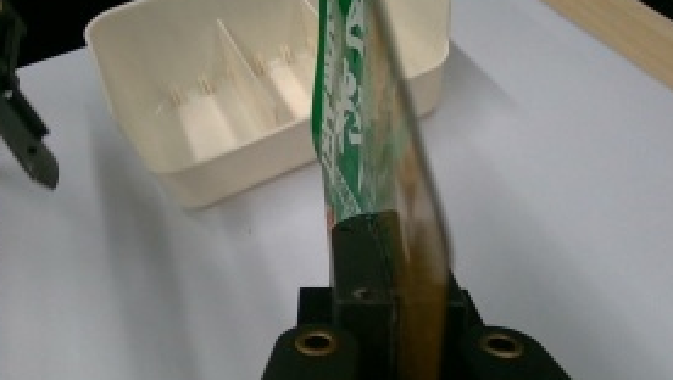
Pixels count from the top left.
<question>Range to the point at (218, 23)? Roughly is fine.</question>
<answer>around 42 cm</answer>
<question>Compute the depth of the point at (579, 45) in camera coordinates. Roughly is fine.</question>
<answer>around 46 cm</answer>
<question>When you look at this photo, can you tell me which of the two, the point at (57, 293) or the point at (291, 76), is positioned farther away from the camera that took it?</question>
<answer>the point at (291, 76)</answer>
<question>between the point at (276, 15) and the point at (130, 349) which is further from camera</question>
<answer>the point at (276, 15)</answer>
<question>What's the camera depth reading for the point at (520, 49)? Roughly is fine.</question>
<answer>around 46 cm</answer>
